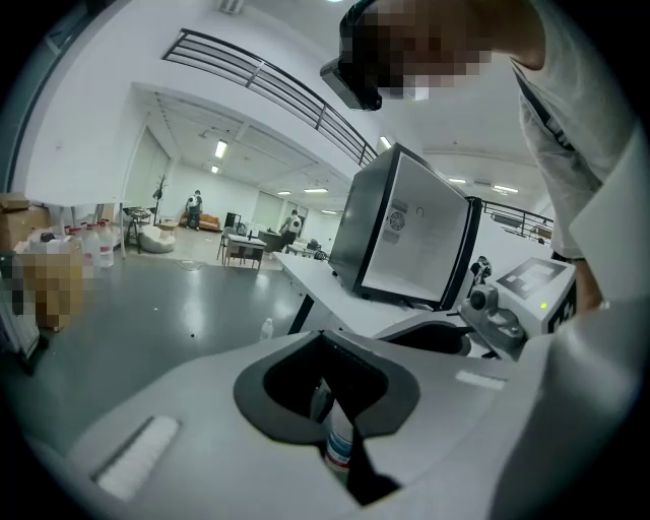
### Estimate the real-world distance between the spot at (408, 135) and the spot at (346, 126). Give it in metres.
3.28 m

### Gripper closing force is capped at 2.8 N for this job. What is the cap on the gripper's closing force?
2.8 N

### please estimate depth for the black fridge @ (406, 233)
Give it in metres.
0.65 m

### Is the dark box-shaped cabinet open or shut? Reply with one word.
Open

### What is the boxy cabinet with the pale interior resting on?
It is resting on a white table.

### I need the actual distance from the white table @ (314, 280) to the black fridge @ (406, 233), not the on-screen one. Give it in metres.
0.49 m

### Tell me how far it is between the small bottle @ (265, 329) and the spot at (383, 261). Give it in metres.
0.89 m

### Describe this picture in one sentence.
A wide-angle view of a large white room with a grey floor, where a person wearing a dark headset leans in beside a table holding a dark box-shaped cabinet.

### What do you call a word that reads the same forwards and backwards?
A palindrome

